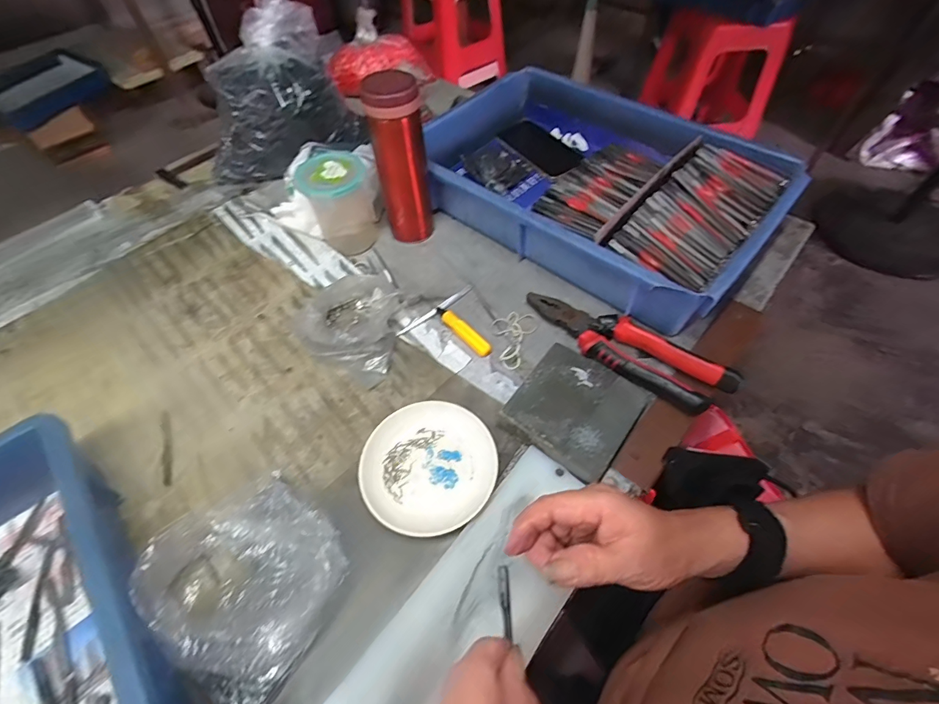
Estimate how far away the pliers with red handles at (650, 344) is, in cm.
45.8
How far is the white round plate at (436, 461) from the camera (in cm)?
39.6
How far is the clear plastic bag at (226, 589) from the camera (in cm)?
33.6
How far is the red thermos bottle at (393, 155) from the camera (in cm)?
53.0
